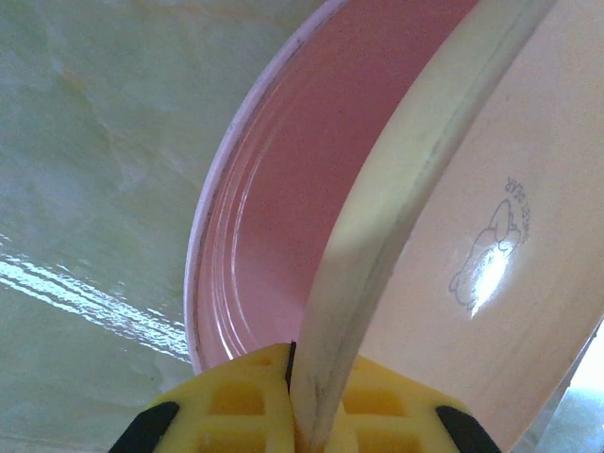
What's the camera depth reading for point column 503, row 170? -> Approx. 0.111 m
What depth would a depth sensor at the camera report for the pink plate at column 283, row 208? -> Approx. 0.125 m
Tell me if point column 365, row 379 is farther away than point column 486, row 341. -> No
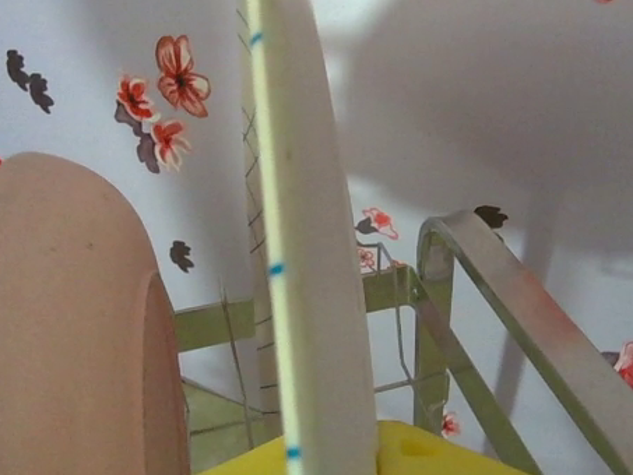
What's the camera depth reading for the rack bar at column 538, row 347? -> Approx. 0.188 m
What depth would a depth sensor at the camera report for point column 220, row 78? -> Approx. 0.445 m
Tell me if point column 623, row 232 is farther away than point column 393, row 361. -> No
